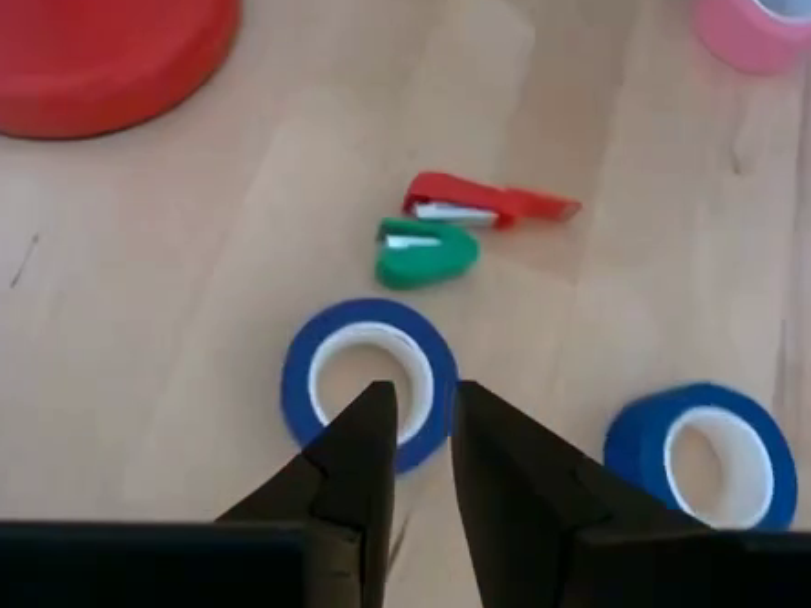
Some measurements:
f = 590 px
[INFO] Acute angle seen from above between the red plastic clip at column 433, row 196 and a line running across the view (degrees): 2
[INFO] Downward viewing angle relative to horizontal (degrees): 70
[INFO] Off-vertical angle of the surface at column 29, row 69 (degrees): 86
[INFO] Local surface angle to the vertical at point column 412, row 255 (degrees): 85
